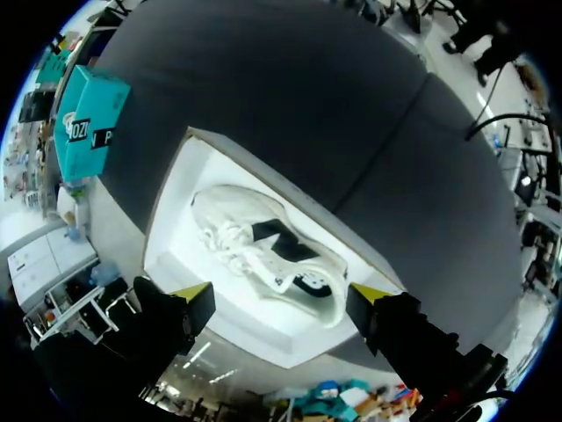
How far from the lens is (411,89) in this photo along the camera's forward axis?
0.703 ft

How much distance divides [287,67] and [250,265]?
0.323 meters

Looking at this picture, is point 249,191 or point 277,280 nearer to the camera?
point 277,280

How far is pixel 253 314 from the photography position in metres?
0.376

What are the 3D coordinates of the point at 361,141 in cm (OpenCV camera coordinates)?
(12.7, -11.9, 26.1)

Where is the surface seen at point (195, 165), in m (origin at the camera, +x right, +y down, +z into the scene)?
(-0.143, -0.082, 0.276)

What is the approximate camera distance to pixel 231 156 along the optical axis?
19.7 centimetres

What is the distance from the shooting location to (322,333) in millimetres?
308

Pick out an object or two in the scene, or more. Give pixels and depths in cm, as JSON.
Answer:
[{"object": "shoe", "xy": [264, 251], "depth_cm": 23.5}]

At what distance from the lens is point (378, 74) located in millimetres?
220

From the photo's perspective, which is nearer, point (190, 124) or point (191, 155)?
point (191, 155)

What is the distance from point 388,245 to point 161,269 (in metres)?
0.451

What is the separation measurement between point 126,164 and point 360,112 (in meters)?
0.535

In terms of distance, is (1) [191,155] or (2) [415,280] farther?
(2) [415,280]

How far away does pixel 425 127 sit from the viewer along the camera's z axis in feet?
0.753

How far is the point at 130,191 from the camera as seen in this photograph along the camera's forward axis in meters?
0.357

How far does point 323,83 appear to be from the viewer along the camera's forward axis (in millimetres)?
243

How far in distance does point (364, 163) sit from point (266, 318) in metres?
0.373
